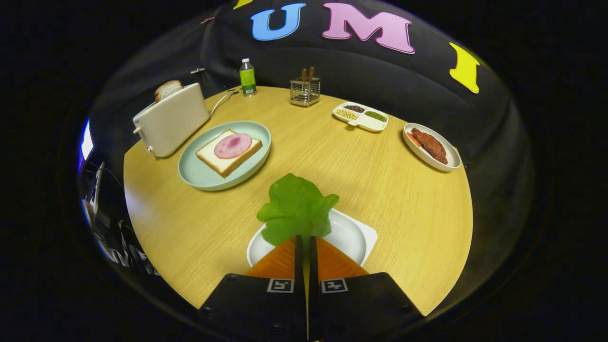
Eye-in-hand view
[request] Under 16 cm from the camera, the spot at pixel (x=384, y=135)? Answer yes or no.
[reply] no
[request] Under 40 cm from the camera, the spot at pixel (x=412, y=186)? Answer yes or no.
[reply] yes
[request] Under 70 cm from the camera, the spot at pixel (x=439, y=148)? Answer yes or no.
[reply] yes
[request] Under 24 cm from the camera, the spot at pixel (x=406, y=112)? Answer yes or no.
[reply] no
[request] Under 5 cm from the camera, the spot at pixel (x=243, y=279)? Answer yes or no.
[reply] no
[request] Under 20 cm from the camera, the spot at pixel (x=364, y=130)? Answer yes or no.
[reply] no
